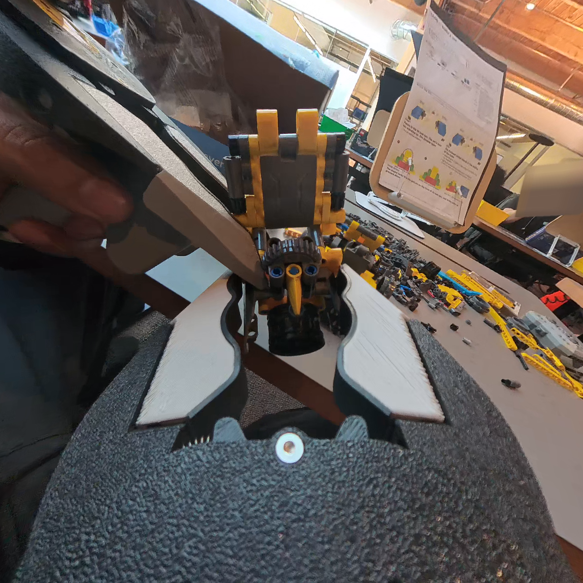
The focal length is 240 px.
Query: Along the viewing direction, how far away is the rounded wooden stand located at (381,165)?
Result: The depth is 56.3 cm.
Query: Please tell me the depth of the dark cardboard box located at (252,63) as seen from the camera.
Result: Approximately 34.1 cm.
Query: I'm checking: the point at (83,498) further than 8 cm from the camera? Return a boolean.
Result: false
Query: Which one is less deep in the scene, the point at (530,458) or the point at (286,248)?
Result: The point at (286,248) is in front.
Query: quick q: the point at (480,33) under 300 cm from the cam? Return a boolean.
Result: false
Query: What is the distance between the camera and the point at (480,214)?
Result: About 181.5 cm from the camera.
